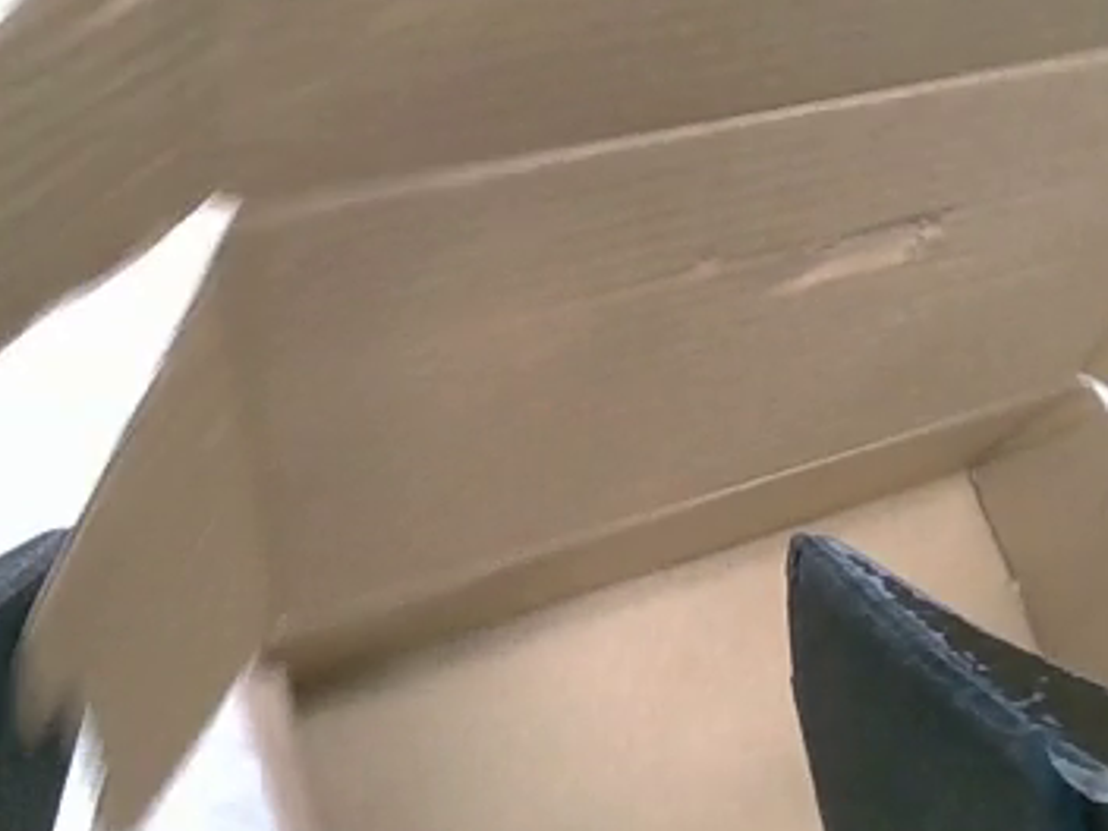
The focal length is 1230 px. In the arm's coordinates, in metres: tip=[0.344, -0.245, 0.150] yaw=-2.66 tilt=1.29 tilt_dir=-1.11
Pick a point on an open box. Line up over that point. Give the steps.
Open box: pixel (678, 319)
Spot straight below the gripper: (430, 733)
Gap right in the image ≈ 0.033 m
Gap up in the image ≈ 0.040 m
Image right, in the arm's axes = (cos(yaw), sin(yaw)) = (cos(-2.66), sin(-2.66)) = (-0.886, -0.463)
Image up, in the arm's axes = (-sin(yaw), cos(yaw)) = (0.463, -0.886)
Move = gap right · image right + gap up · image up = 0.033 · (-0.886, -0.463) + 0.040 · (0.463, -0.886) = (-0.011, -0.051) m
Goal = tip + move = (0.344, -0.245) + (-0.011, -0.051) = (0.333, -0.296) m
Length of the move = √((-0.011)² + (-0.051)²) = 0.052 m
Lined up to begin with (within 0.02 m)? 0.052 ≥ 0.02, so no
